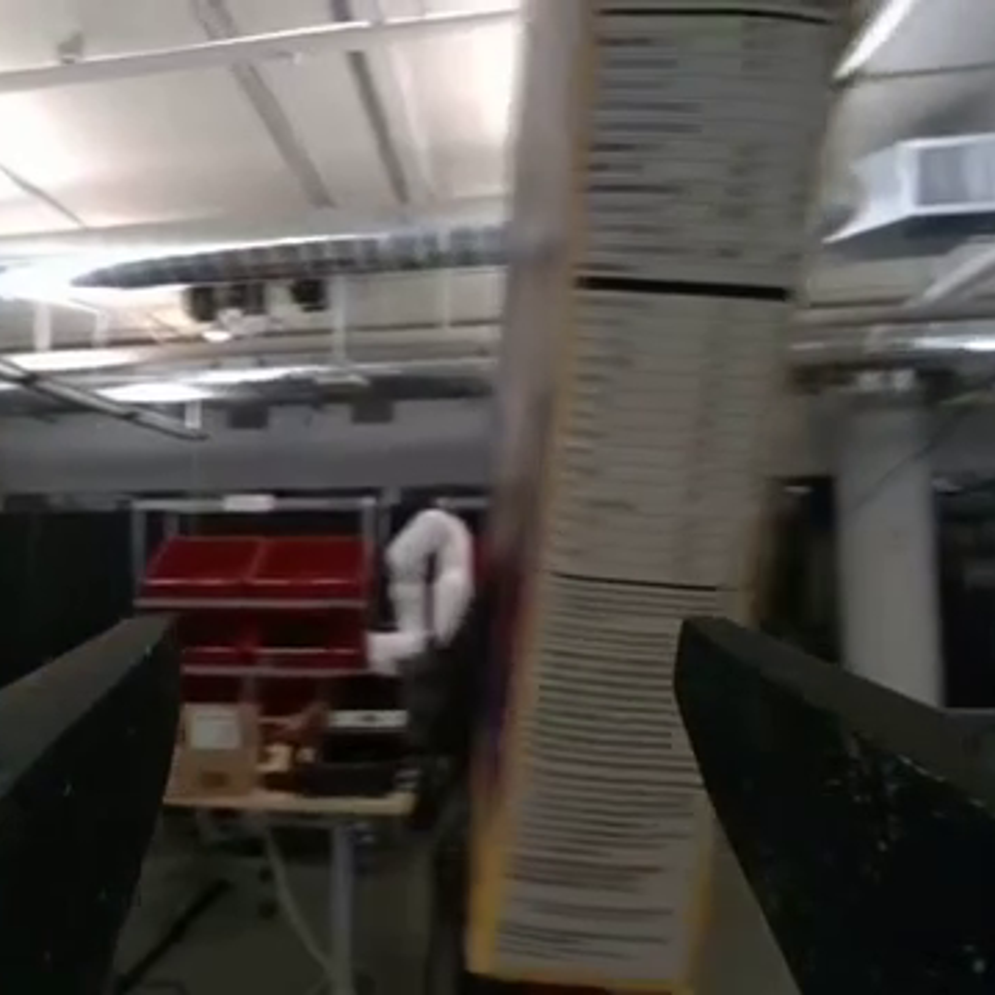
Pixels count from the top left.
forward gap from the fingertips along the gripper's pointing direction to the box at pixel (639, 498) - 80 mm
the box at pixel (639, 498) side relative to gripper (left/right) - right
